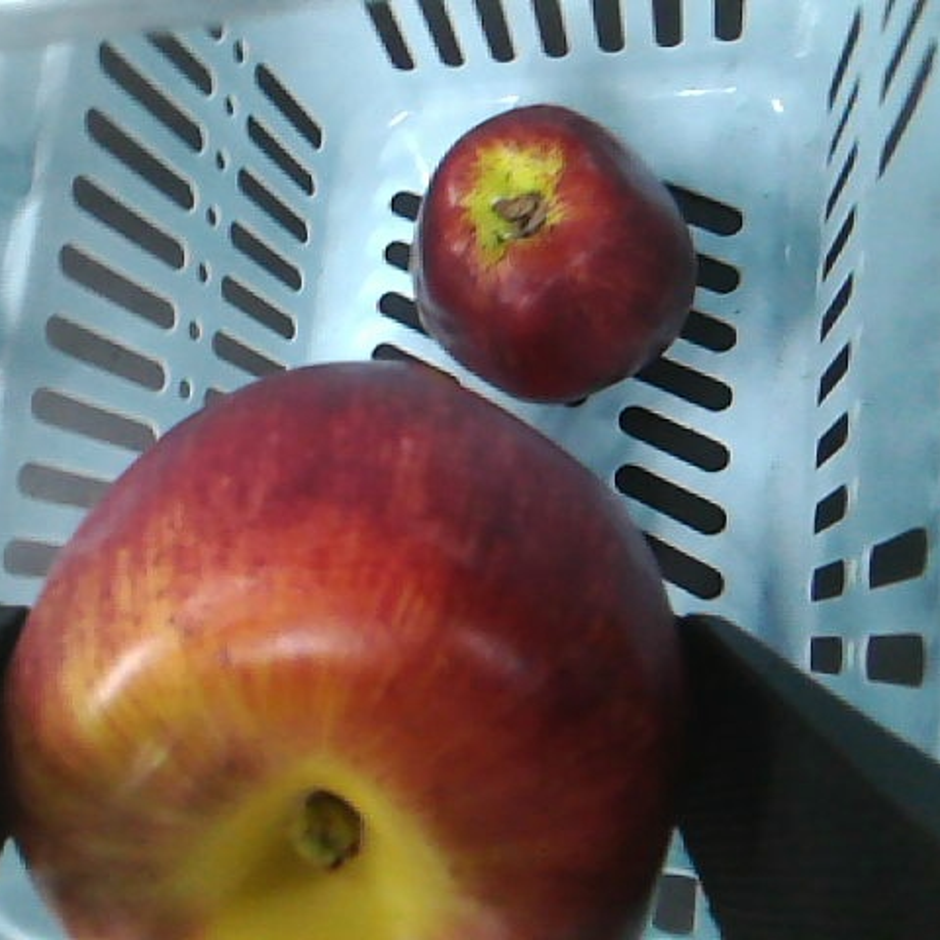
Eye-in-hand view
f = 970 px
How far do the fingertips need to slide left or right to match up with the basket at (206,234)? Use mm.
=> I'd say 43 mm left.
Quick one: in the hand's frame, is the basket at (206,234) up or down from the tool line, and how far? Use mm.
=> It's 27 mm up.
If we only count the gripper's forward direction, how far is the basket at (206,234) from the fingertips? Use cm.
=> 16.8 cm or so.
